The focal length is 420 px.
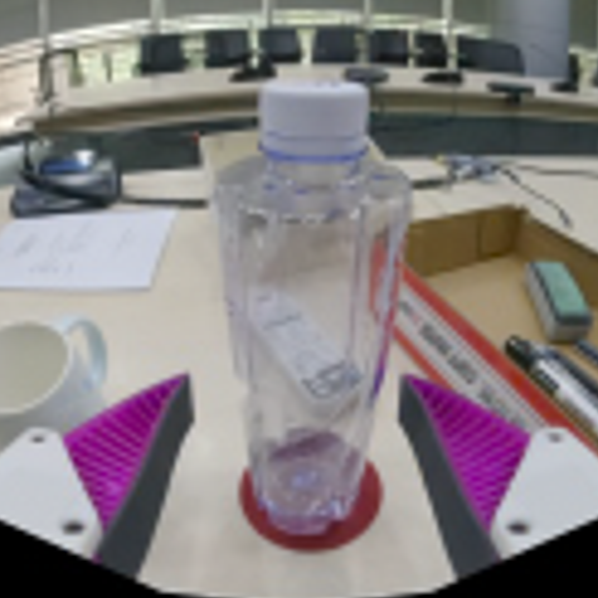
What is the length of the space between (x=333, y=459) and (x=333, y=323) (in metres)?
0.078

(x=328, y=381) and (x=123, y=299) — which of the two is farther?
(x=123, y=299)

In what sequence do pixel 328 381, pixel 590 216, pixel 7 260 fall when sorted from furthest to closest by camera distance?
pixel 590 216, pixel 7 260, pixel 328 381

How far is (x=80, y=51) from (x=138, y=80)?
2841 millimetres

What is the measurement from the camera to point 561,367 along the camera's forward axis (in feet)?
1.033

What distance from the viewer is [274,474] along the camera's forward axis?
0.185m

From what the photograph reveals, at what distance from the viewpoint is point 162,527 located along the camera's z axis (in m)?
0.230

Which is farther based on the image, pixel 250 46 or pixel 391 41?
pixel 391 41

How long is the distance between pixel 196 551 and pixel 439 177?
684 mm

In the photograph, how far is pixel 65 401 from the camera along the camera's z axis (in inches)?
7.86

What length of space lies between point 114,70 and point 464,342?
515.3cm

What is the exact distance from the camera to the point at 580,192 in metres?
0.677

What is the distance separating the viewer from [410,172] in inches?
28.85

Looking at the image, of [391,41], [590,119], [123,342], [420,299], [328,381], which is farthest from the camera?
[391,41]

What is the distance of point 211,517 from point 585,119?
2.643 metres

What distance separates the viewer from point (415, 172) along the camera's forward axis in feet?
2.402

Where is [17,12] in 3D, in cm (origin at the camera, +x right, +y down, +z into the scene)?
(-333.4, -310.0, 319.9)

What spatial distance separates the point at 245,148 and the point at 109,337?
0.288 metres

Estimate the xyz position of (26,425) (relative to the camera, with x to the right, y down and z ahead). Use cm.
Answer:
(-13.9, 7.3, 18.0)

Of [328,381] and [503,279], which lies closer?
[328,381]

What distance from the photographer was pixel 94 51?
3872mm

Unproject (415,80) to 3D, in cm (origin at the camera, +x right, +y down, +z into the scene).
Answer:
(58.4, -105.6, 183.5)

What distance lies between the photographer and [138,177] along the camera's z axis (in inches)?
28.24
